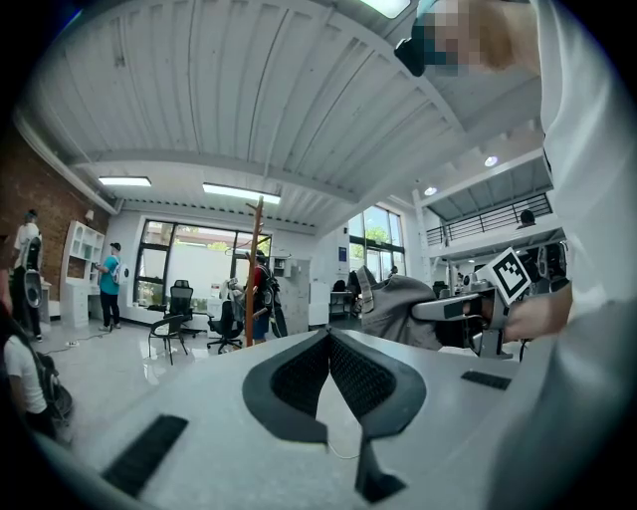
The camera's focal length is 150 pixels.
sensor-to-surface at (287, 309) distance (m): 3.1
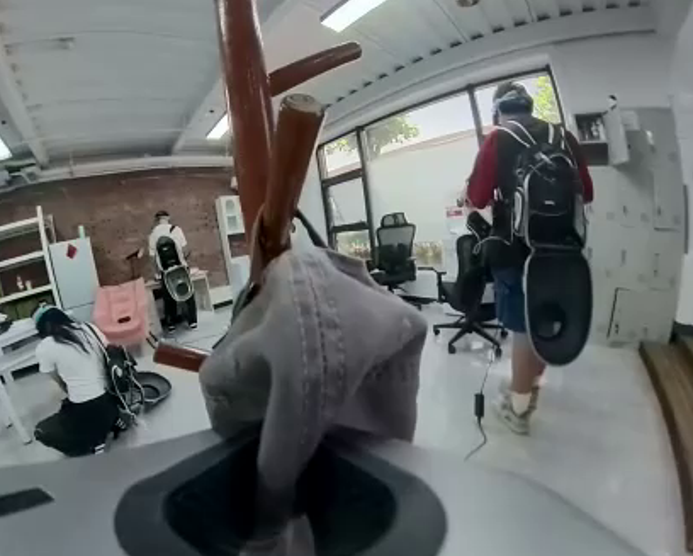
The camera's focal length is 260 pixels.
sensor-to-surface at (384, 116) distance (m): 3.5
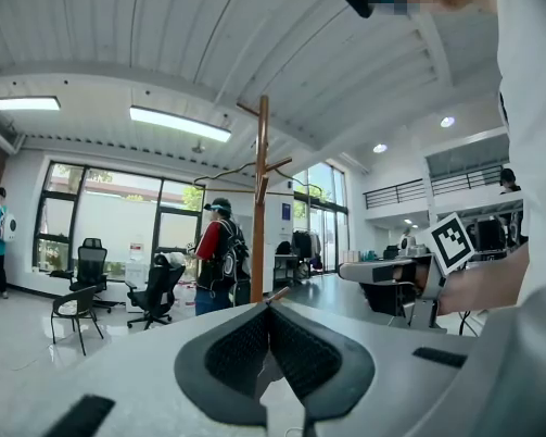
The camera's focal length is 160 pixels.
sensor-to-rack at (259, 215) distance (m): 0.4
